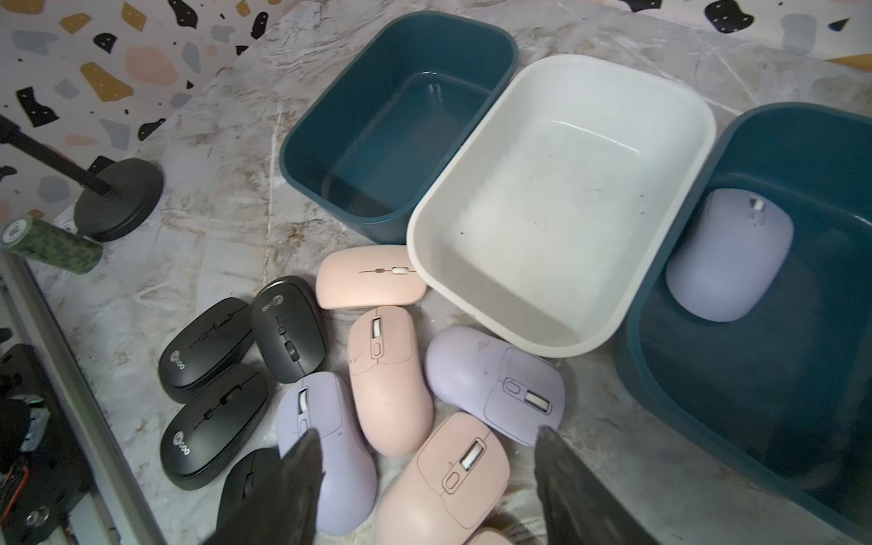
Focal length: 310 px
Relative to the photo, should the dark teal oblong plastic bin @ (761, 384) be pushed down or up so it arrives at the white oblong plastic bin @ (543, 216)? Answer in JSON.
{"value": "up"}
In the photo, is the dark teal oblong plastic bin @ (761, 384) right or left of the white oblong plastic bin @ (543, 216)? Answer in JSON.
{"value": "right"}
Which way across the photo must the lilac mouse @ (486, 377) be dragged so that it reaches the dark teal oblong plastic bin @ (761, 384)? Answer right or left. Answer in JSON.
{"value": "right"}
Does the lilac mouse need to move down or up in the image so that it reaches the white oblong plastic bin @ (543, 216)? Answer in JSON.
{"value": "up"}
